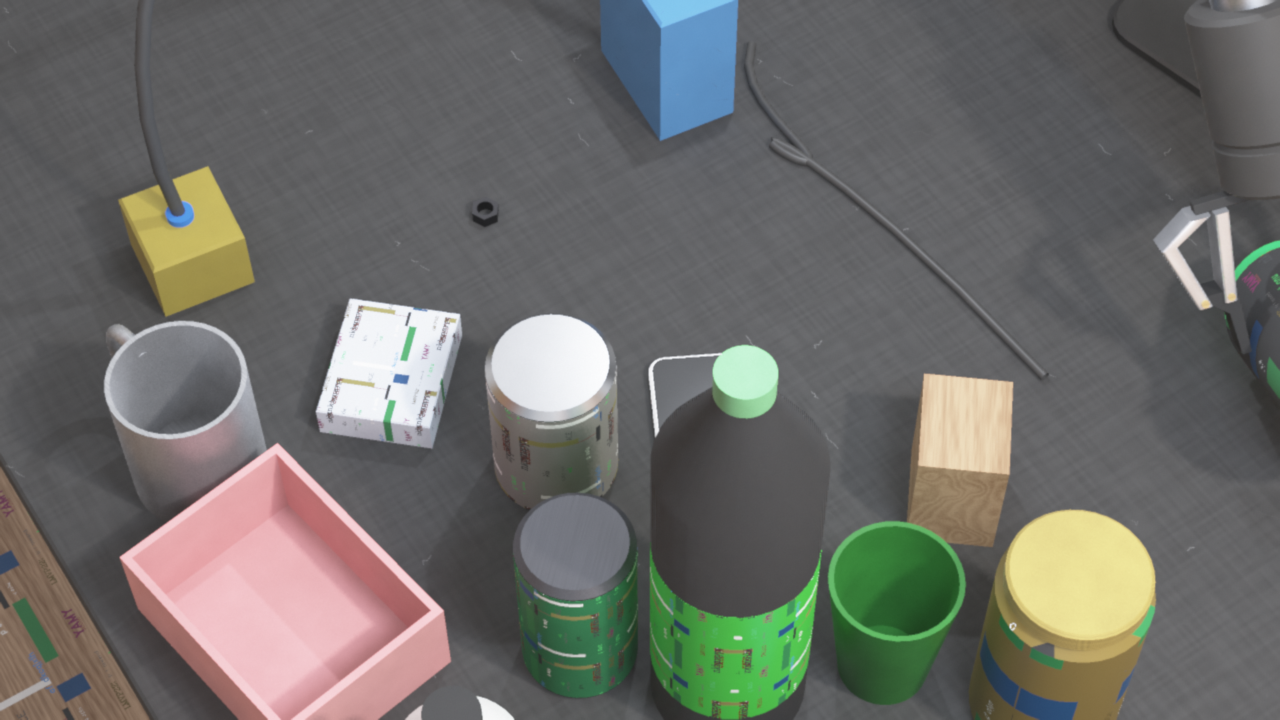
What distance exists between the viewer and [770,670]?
4.226 ft

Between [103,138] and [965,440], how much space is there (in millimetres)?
615

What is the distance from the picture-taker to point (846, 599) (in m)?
1.358

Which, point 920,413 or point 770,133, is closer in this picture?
point 920,413

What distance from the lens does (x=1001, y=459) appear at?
137.0 cm

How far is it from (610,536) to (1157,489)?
0.360 metres

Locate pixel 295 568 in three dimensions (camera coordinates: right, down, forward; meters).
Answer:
(-0.201, 0.121, 1.422)

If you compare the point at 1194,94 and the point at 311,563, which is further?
the point at 1194,94

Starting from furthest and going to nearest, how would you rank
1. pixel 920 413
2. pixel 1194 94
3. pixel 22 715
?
pixel 22 715
pixel 1194 94
pixel 920 413

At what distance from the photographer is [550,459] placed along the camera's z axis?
138.8 centimetres

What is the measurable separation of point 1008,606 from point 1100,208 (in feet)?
1.321

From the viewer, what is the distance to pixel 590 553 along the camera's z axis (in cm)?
129.0

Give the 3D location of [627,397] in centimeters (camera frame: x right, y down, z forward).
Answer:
(-0.8, 2.3, 149.2)

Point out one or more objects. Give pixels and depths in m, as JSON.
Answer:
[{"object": "mug", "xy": [178, 399], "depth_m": 1.463}, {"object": "bin", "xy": [286, 601], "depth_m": 1.409}]

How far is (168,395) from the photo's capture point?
145.6 centimetres

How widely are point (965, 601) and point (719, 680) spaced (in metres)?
0.193

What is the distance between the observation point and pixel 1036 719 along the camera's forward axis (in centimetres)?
130.2

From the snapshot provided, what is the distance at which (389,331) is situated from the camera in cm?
149.1
